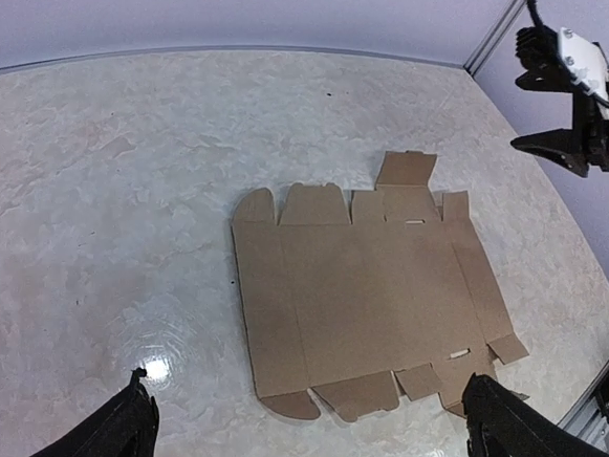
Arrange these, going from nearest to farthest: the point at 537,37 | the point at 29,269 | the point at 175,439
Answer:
the point at 537,37
the point at 175,439
the point at 29,269

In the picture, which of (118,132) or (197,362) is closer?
(197,362)

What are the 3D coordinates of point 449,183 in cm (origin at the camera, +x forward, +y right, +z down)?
(53.2, 22.0, -6.7)

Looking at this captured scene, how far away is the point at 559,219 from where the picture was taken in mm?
596

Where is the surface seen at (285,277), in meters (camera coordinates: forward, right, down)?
(0.369, -0.019, 0.049)

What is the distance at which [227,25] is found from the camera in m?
0.54

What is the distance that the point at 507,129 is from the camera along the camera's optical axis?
70.7cm

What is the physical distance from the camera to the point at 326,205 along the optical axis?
1.403ft

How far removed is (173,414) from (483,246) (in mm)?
442

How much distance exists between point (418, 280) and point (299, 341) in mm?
166

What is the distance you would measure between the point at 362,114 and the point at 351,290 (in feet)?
0.97

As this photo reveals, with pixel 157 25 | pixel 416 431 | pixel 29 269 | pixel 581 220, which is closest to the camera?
pixel 29 269

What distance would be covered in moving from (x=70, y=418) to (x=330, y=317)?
263 mm

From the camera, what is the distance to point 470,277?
44.7 centimetres

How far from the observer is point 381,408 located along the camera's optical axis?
0.32m

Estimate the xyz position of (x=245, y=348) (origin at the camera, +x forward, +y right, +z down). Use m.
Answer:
(0.322, -0.053, 0.109)

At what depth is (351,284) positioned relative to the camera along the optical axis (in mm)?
389

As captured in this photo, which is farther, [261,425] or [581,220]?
[581,220]

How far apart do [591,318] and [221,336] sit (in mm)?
594

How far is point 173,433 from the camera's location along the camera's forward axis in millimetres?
263

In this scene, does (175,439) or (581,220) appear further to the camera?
(581,220)

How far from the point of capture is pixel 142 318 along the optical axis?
305 millimetres

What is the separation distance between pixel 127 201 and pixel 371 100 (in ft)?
1.37
